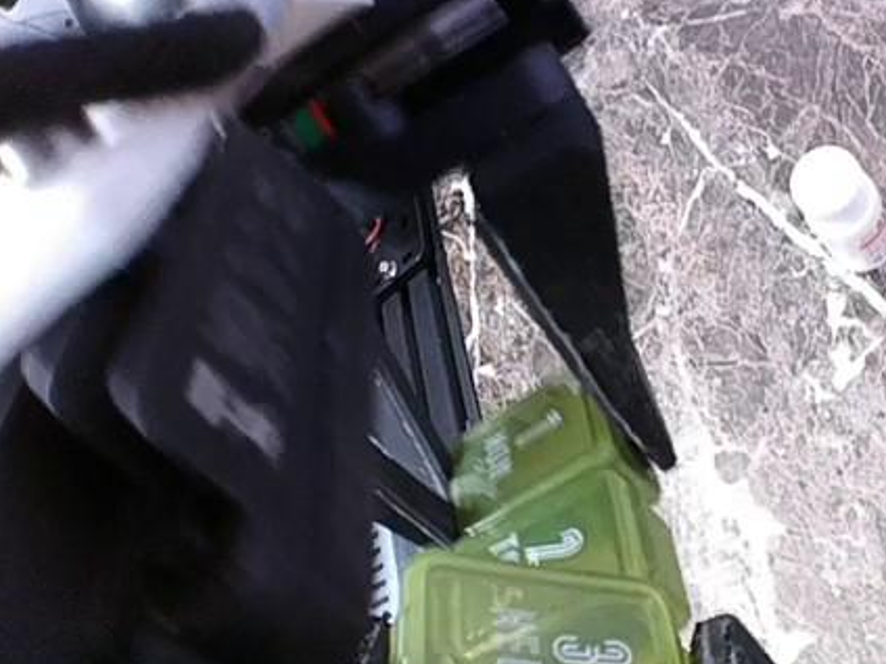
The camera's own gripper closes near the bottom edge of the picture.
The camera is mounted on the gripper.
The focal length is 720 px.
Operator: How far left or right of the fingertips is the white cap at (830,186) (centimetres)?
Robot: Right 10.8 centimetres
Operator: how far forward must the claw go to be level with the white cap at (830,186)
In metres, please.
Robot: 0.187 metres
